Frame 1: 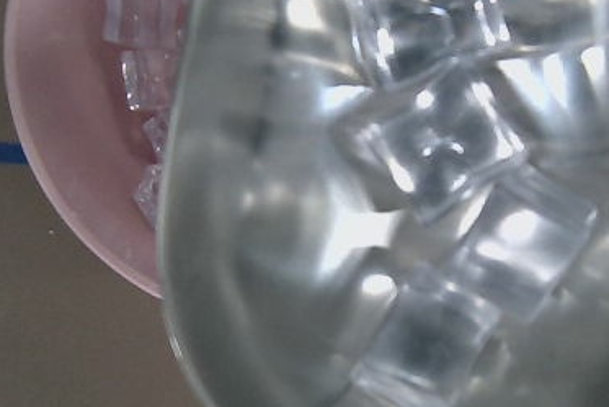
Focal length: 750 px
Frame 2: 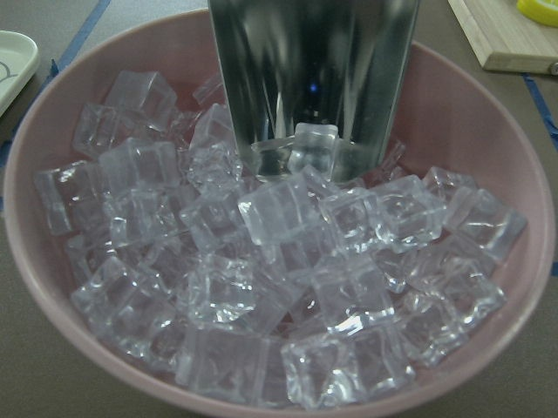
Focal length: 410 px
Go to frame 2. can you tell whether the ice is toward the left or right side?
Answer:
right
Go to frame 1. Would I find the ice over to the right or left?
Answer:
right
